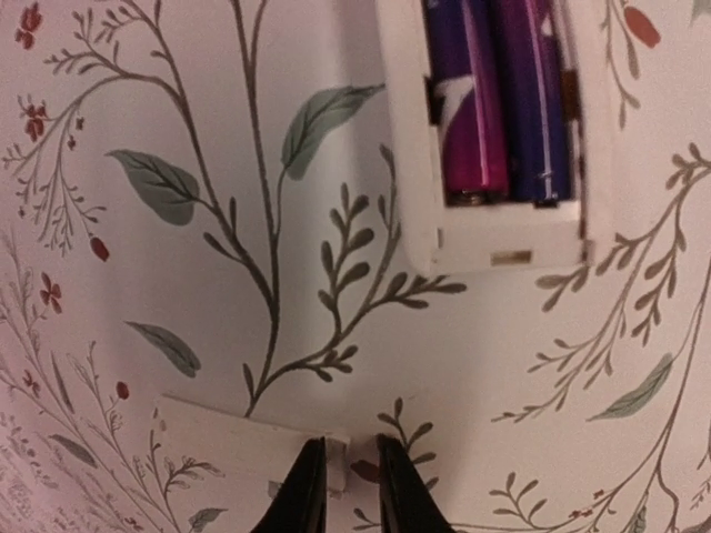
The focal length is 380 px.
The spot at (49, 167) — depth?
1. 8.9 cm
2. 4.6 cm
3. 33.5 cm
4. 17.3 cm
1.
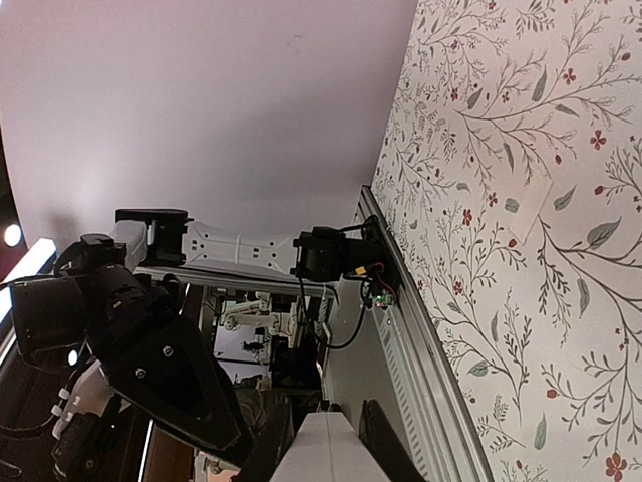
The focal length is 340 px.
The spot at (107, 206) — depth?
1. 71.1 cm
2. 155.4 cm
1.
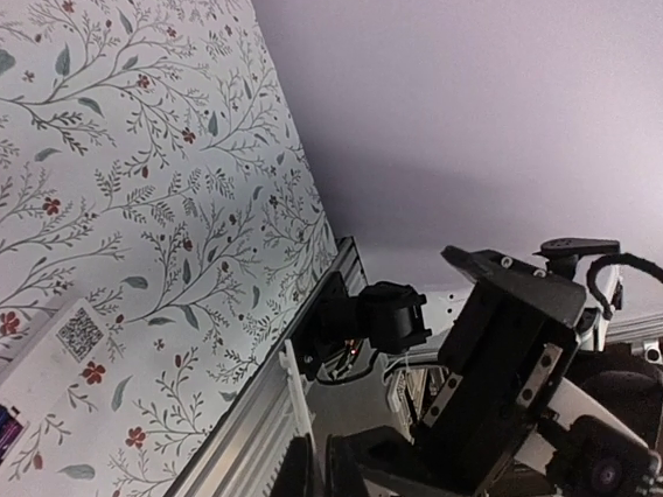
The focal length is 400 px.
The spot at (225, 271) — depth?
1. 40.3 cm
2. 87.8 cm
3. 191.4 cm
1.
